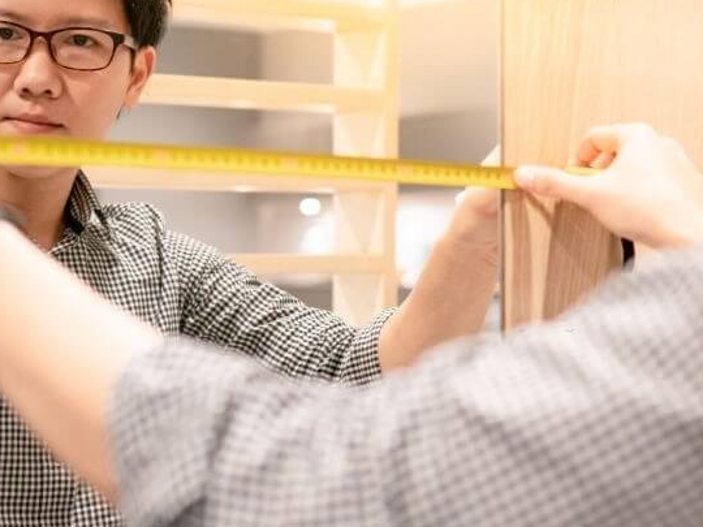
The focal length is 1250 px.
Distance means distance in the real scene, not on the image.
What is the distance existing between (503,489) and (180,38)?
0.77 metres

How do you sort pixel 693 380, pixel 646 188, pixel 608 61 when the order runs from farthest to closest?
pixel 608 61, pixel 646 188, pixel 693 380

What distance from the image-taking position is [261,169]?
3.57 feet

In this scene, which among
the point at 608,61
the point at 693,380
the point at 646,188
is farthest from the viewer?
the point at 608,61

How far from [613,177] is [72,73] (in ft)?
1.71

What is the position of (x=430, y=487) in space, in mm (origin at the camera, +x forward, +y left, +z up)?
(626, -40, -113)

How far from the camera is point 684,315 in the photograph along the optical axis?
2.02 ft

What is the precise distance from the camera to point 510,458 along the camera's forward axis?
618mm

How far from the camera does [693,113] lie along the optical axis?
4.32ft

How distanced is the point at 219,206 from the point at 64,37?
0.22 meters

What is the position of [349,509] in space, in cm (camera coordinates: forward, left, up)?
(64, 0, -13)

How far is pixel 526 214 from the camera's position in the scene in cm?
138

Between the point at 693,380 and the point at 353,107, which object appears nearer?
the point at 693,380

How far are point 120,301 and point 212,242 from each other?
109mm

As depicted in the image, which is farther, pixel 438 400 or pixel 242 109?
pixel 242 109

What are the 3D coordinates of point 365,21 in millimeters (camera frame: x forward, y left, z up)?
(1391, -16, 267)

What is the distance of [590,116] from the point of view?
141cm

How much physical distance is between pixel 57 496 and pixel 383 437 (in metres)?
0.63

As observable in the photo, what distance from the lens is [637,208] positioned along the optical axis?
118 cm

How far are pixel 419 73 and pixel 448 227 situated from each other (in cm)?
18

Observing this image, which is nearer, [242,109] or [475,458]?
[475,458]

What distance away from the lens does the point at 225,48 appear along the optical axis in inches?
50.5

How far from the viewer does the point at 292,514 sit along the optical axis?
644 millimetres
